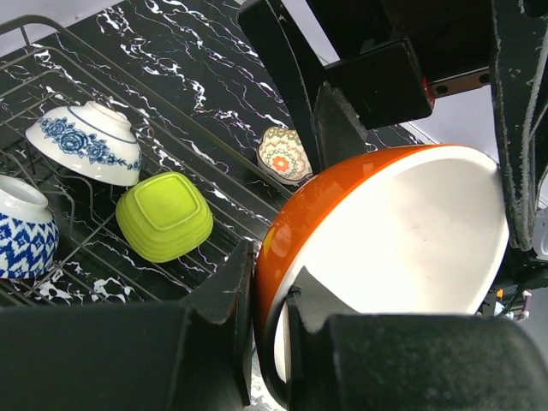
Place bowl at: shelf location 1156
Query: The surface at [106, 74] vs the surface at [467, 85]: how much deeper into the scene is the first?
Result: by 332 mm
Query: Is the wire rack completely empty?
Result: No, it holds dishes.
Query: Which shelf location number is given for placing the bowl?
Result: Shelf location 1156
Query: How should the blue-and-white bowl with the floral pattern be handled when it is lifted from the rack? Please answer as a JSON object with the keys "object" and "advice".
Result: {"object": "blue-and-white floral bowl", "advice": "Grip it gently but securely, lift it clear of the wires, and avoid knocking it against the neighbouring dishes."}
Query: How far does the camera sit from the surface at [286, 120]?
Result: Around 582 mm.
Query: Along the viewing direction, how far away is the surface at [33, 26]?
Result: Roughly 478 mm.
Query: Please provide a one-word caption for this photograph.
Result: Dishes
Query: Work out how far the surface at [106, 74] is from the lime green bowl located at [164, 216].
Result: Roughly 282 mm.
